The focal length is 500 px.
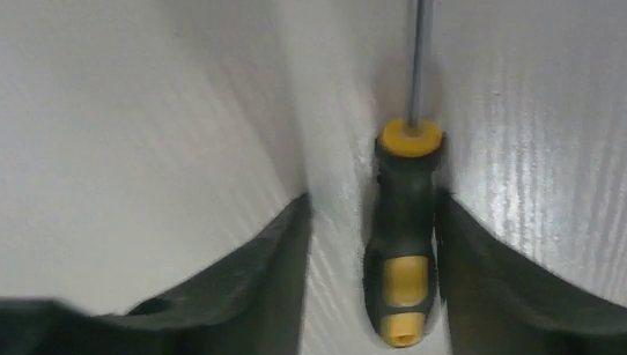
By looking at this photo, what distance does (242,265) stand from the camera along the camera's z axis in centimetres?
9.6

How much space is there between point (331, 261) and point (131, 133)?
0.258ft

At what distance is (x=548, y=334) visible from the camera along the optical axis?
0.047 meters

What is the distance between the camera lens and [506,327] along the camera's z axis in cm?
6.5

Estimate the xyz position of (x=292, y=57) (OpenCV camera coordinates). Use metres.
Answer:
(-0.005, -0.029, 0.119)

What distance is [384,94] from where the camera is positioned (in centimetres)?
12.4

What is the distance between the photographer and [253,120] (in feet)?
0.443

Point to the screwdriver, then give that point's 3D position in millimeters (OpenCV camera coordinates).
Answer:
(403, 241), at (26, 18, 144)

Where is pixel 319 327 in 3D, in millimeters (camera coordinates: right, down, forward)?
(3, 63, 215)

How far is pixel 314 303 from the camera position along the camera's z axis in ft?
0.659

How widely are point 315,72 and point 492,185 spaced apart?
6.4 centimetres

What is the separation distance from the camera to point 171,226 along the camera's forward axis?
0.562 ft

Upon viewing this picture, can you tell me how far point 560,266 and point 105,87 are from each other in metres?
0.155

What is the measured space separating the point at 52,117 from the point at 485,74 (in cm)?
11.3

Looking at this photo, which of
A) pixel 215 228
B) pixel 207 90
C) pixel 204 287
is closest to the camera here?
pixel 204 287

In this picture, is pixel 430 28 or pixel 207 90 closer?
pixel 430 28

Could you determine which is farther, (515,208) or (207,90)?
(515,208)

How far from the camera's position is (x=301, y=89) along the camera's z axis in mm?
126
